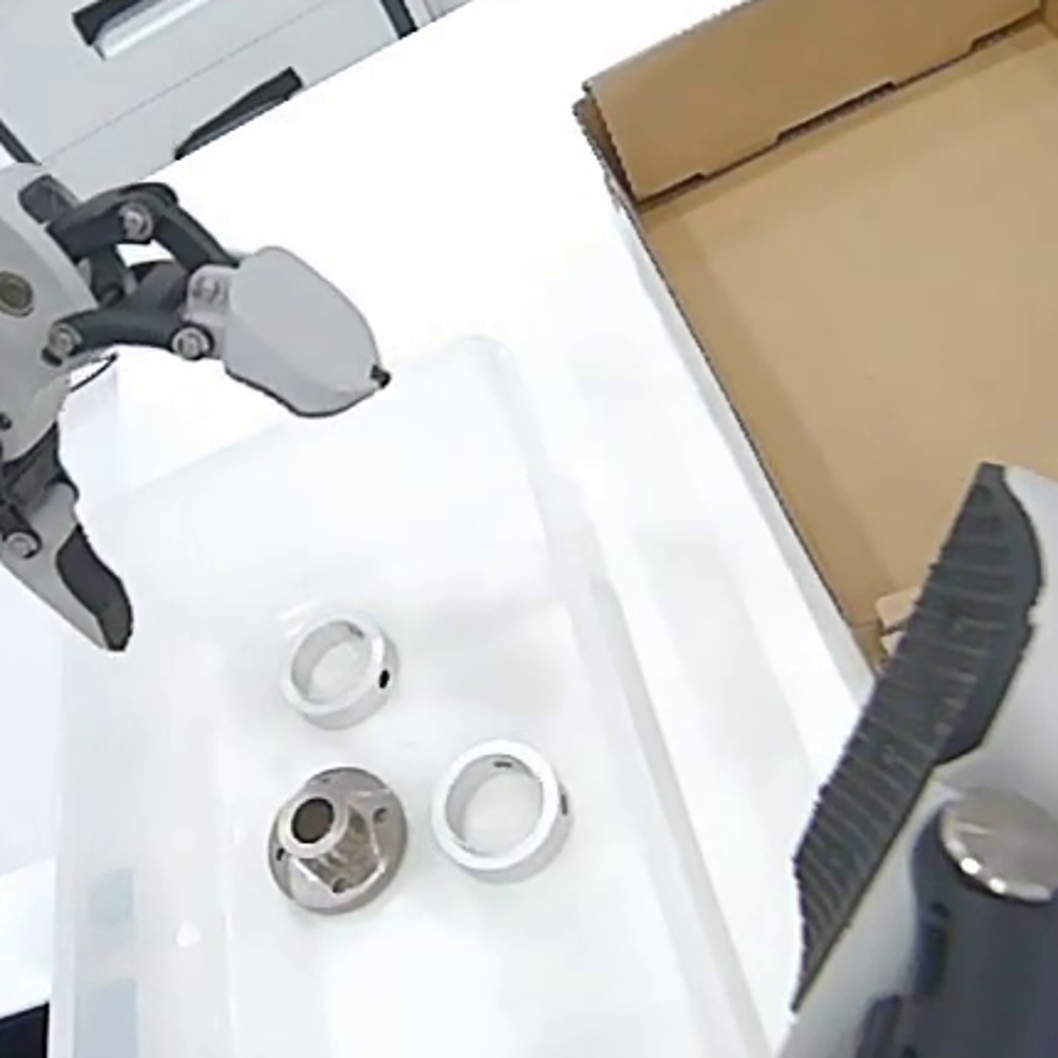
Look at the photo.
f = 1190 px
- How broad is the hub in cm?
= 5.5
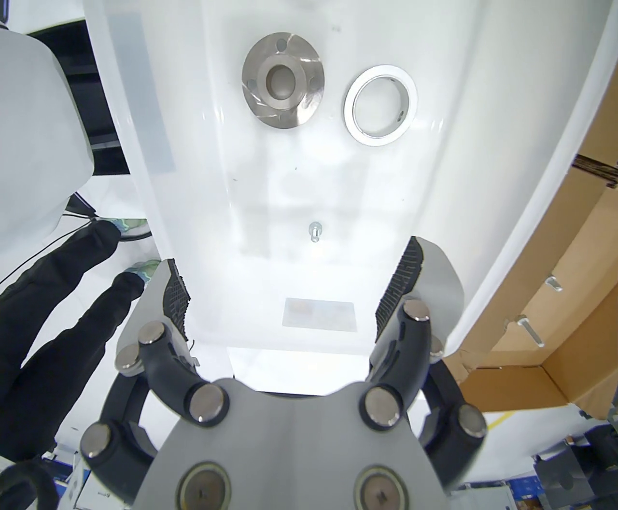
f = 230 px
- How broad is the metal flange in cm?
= 5.4
